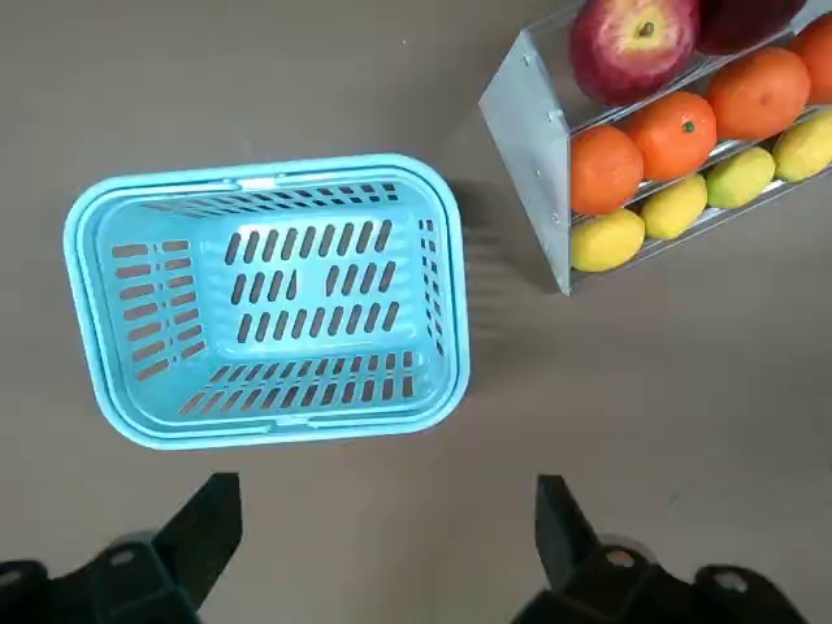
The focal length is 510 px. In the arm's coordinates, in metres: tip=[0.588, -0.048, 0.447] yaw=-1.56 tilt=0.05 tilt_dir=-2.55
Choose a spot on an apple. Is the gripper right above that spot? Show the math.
Apple: at (631, 46)
Where the gripper would land: (407, 299)
Error right in the picture ≈ 0.143 m
Error up in the picture ≈ 0.189 m
Picture right, in the arm's axes = (cos(yaw), sin(yaw)) = (cos(-1.56), sin(-1.56)) = (0.011, -1.000)
Picture up, in the arm's axes = (-sin(yaw), cos(yaw)) = (1.000, 0.011)
Move = error right × picture right + error up × picture up = 0.143 × (0.011, -1.000) + 0.189 × (1.000, 0.011) = (0.191, -0.141) m
Target = tip + move = (0.588, -0.048) + (0.191, -0.141) = (0.779, -0.189) m
Length of the move = √(0.191² + (-0.141)²) = 0.237 m
Lined up (within 0.02 m)? 0.237 ≥ 0.02, so no
